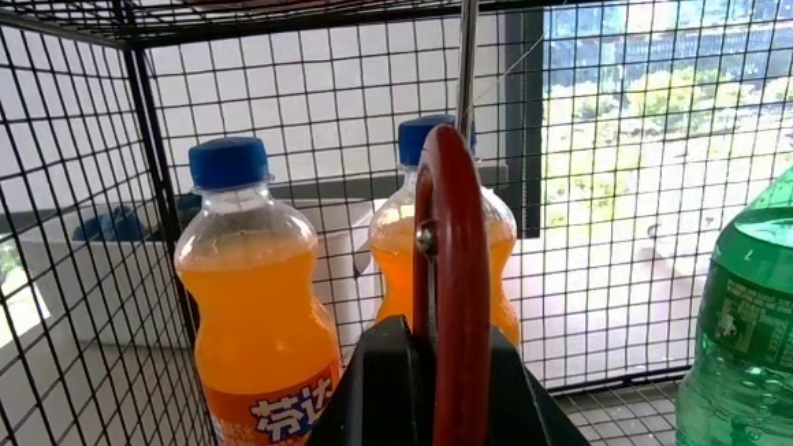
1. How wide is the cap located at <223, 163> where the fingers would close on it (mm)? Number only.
18
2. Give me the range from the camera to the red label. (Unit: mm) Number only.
218
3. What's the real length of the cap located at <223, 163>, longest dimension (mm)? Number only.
28
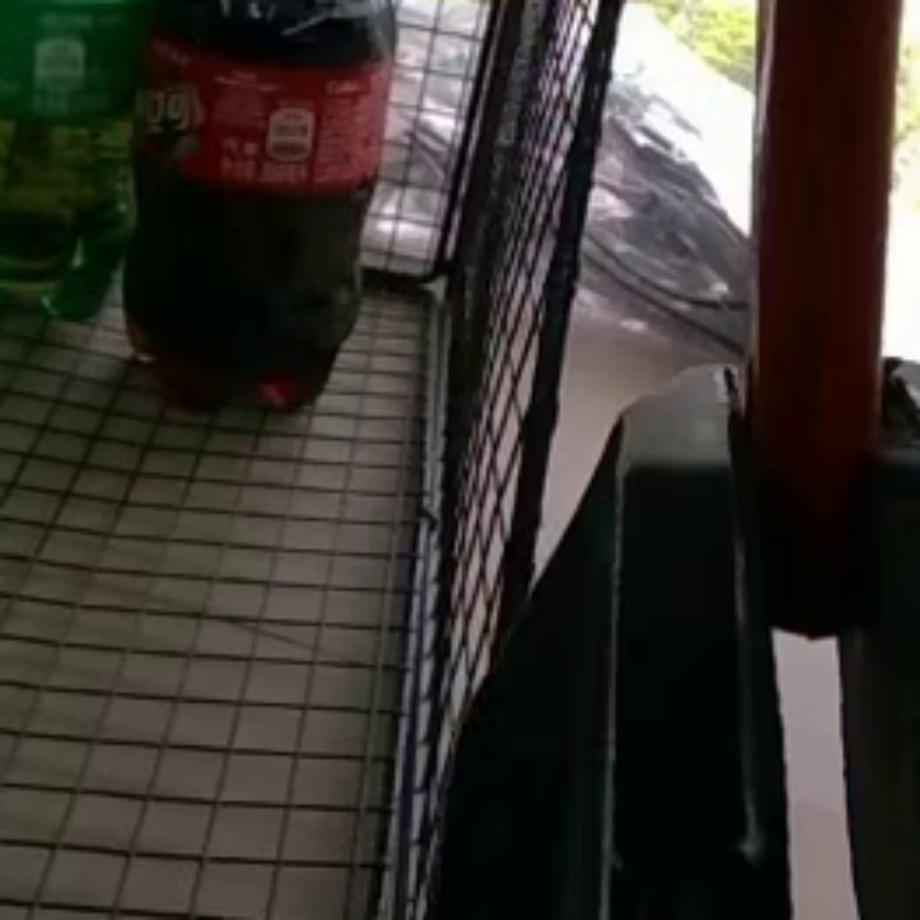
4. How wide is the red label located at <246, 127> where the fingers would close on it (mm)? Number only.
30
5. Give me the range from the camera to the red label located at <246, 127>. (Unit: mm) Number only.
320
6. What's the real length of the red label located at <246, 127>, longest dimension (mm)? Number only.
57
